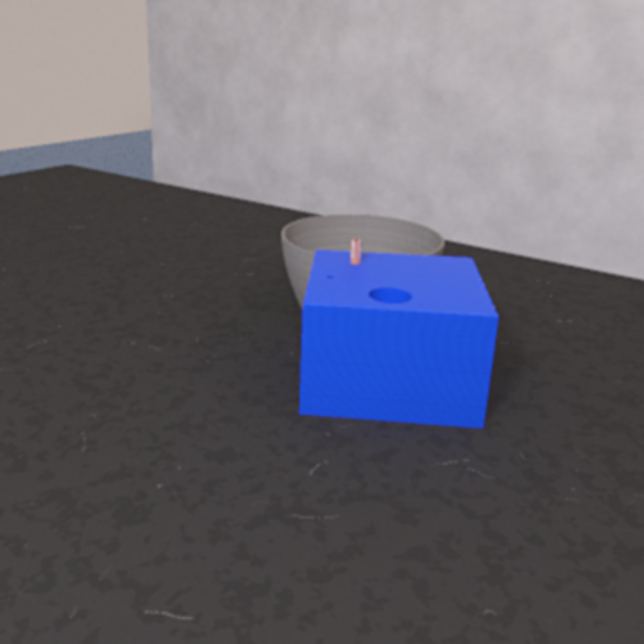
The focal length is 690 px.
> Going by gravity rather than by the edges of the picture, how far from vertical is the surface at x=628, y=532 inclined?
approx. 90 degrees
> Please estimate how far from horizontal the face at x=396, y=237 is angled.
approx. 80 degrees
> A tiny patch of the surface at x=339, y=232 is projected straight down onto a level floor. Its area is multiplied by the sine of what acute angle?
approx. 10 degrees
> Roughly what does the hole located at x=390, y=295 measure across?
approx. 2.5 centimetres
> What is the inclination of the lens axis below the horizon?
approx. 24 degrees
